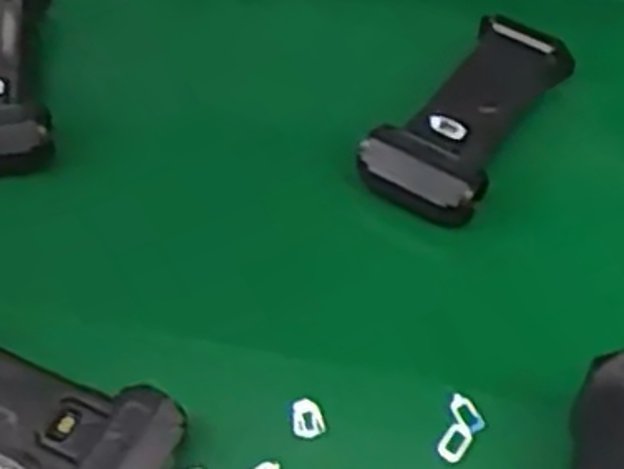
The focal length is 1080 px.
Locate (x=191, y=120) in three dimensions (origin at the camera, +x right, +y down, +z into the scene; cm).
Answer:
(-11.8, -11.2, 105.6)

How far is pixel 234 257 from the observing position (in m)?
1.27

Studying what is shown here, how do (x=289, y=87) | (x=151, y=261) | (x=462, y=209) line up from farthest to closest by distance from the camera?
1. (x=151, y=261)
2. (x=289, y=87)
3. (x=462, y=209)

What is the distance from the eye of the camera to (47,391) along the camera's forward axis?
1.684 feet

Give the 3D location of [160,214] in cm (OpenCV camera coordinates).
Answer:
(-16.4, -2.1, 115.9)

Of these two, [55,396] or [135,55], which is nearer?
[55,396]

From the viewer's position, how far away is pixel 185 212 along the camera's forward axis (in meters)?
1.17

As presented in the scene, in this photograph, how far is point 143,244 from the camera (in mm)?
1182

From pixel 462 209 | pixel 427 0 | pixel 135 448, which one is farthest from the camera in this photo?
pixel 427 0

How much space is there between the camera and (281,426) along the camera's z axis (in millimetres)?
537

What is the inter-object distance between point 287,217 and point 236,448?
59.8 cm

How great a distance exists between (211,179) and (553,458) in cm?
65.5

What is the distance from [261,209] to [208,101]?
14.3cm

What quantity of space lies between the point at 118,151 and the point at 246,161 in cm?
12.9

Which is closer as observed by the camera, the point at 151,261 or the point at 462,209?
the point at 462,209

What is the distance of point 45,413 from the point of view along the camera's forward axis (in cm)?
50.8

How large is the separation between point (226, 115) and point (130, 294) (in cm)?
26.9

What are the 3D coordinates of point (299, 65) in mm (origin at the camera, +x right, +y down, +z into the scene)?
(-11, -150, 959)

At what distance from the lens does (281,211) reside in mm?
1115

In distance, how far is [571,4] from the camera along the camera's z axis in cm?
80.5

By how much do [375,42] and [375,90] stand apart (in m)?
0.06

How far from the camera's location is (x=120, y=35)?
97.4cm

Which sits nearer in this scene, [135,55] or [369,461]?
[369,461]
